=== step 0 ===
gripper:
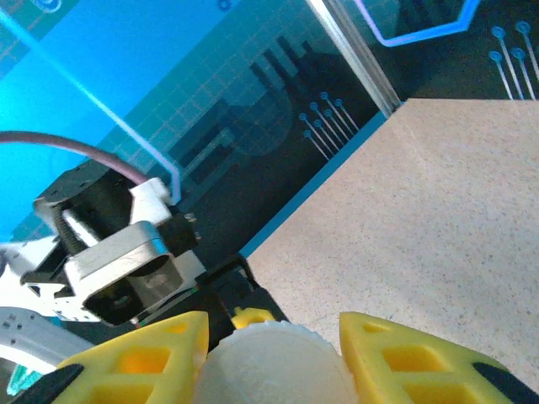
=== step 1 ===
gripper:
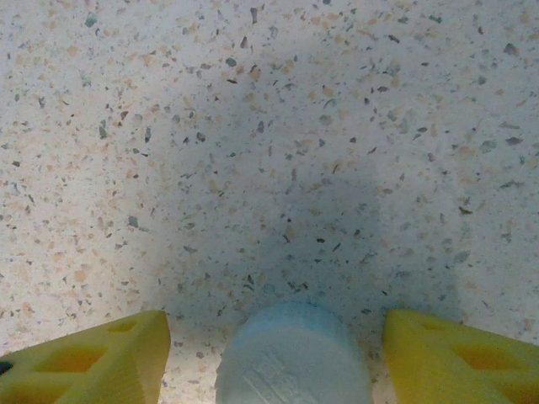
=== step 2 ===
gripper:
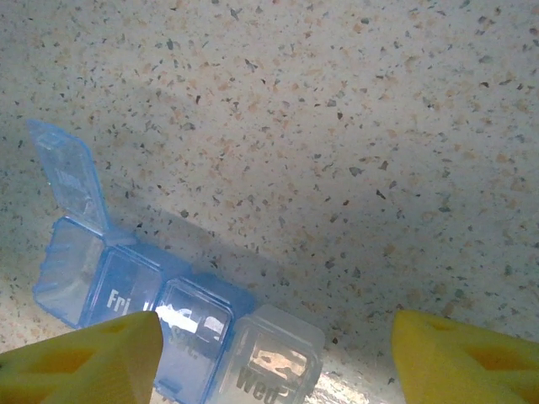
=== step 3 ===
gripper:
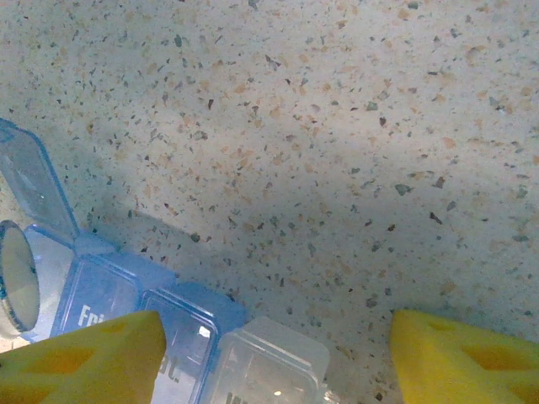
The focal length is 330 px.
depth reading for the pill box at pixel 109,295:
10.4 cm
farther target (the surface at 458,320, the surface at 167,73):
the surface at 167,73
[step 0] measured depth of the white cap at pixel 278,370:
7.2 cm
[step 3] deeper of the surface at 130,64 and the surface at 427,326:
the surface at 130,64
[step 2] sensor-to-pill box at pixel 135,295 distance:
11.9 cm
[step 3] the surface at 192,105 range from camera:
12.1 cm
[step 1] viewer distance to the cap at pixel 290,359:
9.4 cm
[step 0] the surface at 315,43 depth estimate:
76.1 cm
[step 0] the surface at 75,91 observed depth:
64.5 cm
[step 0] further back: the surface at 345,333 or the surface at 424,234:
the surface at 424,234
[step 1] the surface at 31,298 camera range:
11.3 cm
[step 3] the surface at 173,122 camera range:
12.3 cm
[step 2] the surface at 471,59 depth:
10.8 cm
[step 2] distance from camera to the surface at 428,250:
10.9 cm
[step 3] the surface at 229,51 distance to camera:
11.7 cm
